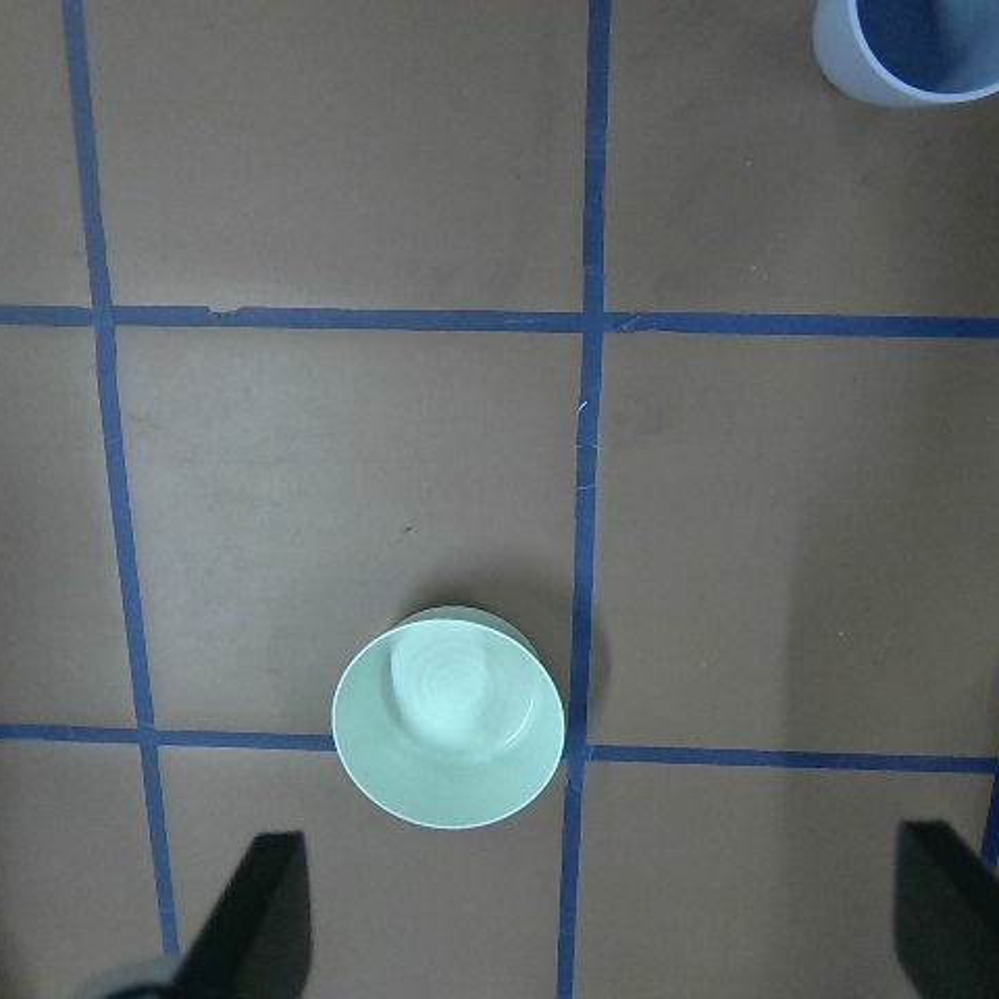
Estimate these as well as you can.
| distance from fingertips to the mint-green bowl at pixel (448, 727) (mm) | 386 |
| gripper advance needed to reach the cup at pixel (898, 53) (mm) | 291 |
| the cup at pixel (898, 53) left-right relation to gripper | right |
| EE vertical move in image to aim at the cup at pixel (898, 53) | up |
